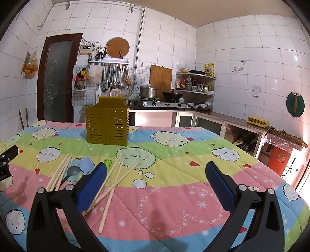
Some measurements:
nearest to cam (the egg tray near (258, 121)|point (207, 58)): the egg tray near (258, 121)
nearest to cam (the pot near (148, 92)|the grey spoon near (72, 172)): the grey spoon
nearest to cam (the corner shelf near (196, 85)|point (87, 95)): point (87, 95)
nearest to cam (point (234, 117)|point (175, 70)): point (234, 117)
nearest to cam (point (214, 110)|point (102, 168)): point (102, 168)
